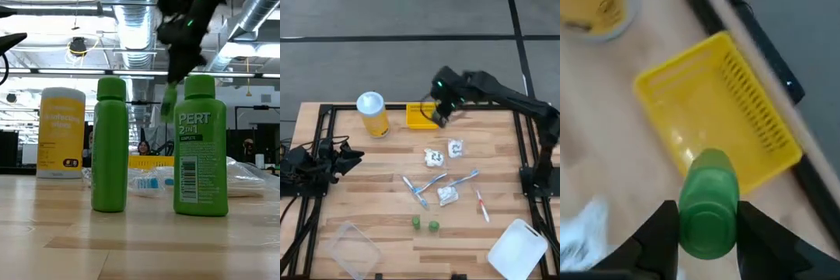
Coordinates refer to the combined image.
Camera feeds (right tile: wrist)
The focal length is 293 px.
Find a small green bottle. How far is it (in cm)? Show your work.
Pixel: (708, 209)
Opposite edges: (679, 202), (737, 205)
Apparent size = √((737 − 679)² + (205 − 202)²) = 58 px
Real size ≈ 2.1 cm
Distance from the camera = focal length × real size / apparent size = 293 × 2.1 / 58 = 10.6 cm
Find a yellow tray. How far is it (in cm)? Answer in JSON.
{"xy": [726, 117], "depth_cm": 34.3}
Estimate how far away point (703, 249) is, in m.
0.100
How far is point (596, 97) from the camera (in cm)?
34.2
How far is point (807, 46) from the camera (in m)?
1.262
